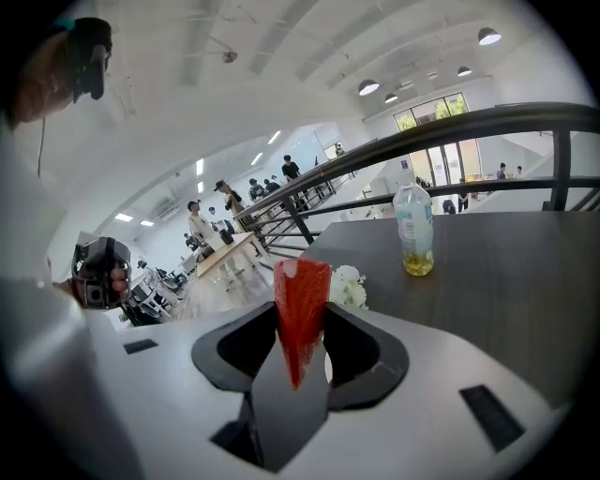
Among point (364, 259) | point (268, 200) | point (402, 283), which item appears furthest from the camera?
point (268, 200)

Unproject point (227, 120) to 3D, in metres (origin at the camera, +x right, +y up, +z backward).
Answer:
(-1.319, 2.101, -1.993)

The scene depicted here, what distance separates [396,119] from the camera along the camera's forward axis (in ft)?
14.374

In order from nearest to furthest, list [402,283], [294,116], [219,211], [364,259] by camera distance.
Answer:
[402,283] < [364,259] < [294,116] < [219,211]

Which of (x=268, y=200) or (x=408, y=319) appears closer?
(x=408, y=319)

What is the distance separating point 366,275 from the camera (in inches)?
13.04

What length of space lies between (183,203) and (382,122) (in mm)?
9527

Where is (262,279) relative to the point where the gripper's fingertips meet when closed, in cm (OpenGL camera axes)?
(-59.2, -66.1, -210.2)

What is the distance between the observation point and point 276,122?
8.624 feet

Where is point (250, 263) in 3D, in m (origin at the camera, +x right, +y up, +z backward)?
(-0.998, -0.570, -2.771)

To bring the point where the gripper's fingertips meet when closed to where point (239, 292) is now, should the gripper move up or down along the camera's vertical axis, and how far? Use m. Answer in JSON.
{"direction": "down", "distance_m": 0.889}

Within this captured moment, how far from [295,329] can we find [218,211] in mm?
6779

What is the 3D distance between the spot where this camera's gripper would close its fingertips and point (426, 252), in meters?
0.263

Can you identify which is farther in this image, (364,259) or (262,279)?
(262,279)

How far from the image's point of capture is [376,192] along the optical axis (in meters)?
6.075

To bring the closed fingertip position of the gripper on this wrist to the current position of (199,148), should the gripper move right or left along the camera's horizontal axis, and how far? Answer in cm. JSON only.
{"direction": "left", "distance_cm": 161.9}

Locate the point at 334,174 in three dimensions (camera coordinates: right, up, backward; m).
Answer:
(0.160, 0.285, -0.623)

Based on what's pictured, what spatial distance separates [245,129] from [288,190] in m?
2.380

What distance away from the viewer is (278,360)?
24.5 cm

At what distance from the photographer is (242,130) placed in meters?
2.210

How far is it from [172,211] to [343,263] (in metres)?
7.355

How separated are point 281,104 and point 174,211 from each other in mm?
5939

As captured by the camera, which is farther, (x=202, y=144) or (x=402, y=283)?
(x=202, y=144)

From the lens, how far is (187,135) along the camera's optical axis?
163.3cm

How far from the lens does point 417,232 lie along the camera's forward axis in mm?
197

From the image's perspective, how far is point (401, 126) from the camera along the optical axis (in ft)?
14.475

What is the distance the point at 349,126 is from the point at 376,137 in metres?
1.822
